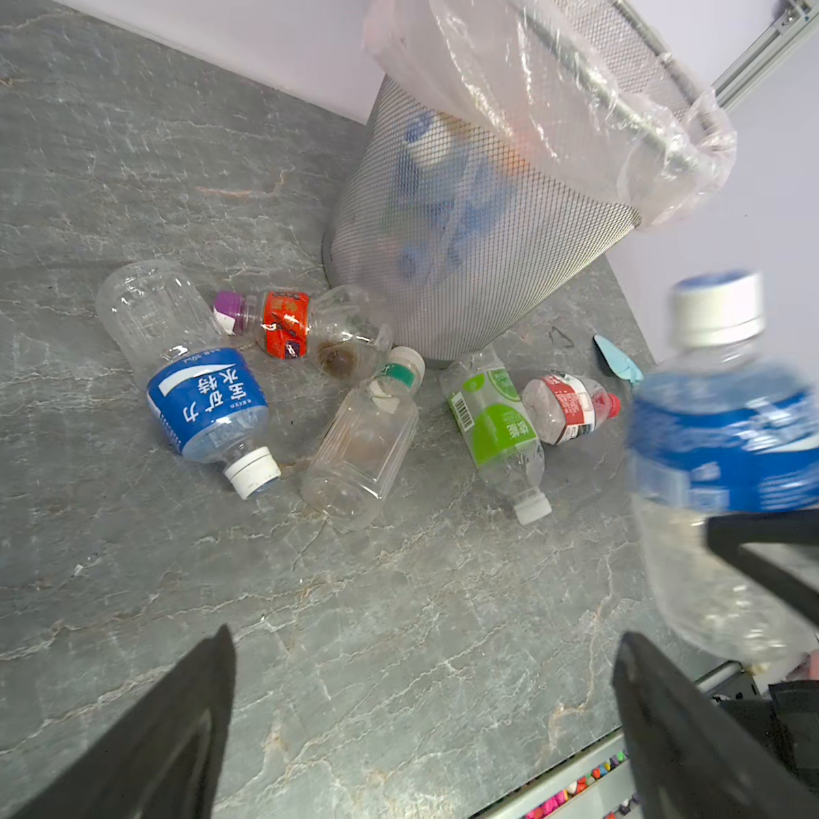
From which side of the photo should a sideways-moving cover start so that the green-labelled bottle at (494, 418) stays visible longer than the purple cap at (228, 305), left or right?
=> Left.
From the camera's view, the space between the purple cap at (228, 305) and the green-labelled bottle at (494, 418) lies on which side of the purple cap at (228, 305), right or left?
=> Right.
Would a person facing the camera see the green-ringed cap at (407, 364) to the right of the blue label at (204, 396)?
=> No.
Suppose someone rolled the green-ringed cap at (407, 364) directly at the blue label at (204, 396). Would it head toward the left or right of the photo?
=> Left.
